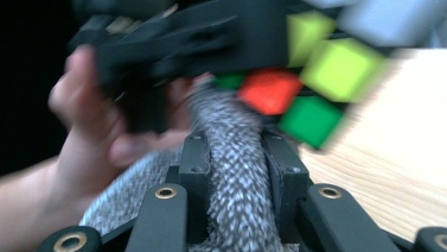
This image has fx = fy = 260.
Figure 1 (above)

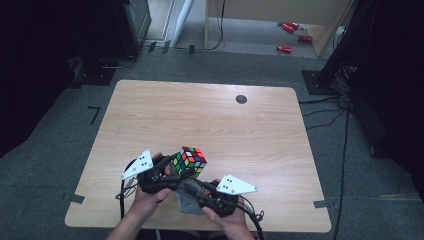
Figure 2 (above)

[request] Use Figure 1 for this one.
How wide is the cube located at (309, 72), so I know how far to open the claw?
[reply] 1.7 cm
